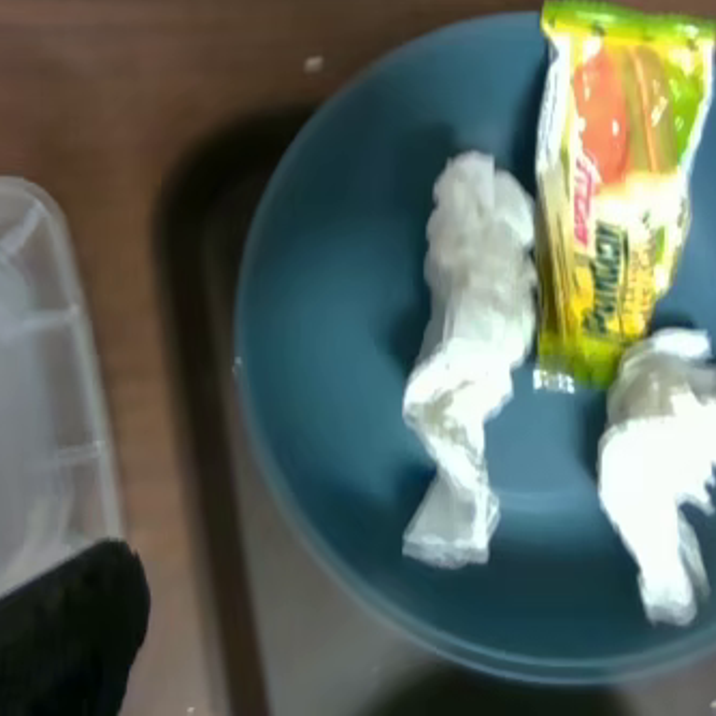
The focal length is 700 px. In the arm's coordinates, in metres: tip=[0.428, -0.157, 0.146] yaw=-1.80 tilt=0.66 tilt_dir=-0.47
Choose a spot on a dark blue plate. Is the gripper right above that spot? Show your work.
Dark blue plate: at (340, 265)
Going straight down, the gripper lands at: (362, 506)
Offset right in the picture ~ -0.010 m
Offset up in the picture ~ 0.081 m
Picture right, in the arm's axes = (cos(yaw), sin(yaw)) = (cos(-1.80), sin(-1.80)) = (-0.227, -0.974)
Picture up, in the arm's axes = (-sin(yaw), cos(yaw)) = (0.974, -0.227)
Move = offset right * picture right + offset up * picture up = -0.010 * (-0.227, -0.974) + 0.081 * (0.974, -0.227) = (0.081, -0.009) m
Goal = tip + move = (0.428, -0.157) + (0.081, -0.009) = (0.509, -0.166) m
Distance to move = sqrt(0.081**2 + (-0.009)**2) = 0.081 m
Lined up (within 0.02 m)? 0.081 >= 0.02, so no
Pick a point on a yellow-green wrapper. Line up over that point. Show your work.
Yellow-green wrapper: at (622, 188)
Going straight down, the gripper lands at: (362, 506)
Offset right in the picture ~ 0.083 m
Offset up in the picture ~ 0.106 m
Picture right, in the arm's axes = (cos(yaw), sin(yaw)) = (cos(-1.80), sin(-1.80)) = (-0.227, -0.974)
Picture up, in the arm's axes = (-sin(yaw), cos(yaw)) = (0.974, -0.227)
Move = offset right * picture right + offset up * picture up = 0.083 * (-0.227, -0.974) + 0.106 * (0.974, -0.227) = (0.084, -0.105) m
Goal = tip + move = (0.428, -0.157) + (0.084, -0.105) = (0.512, -0.262) m
Distance to move = sqrt(0.084**2 + (-0.105)**2) = 0.134 m
Lined up before the move (within 0.02 m)? 0.134 >= 0.02, so no
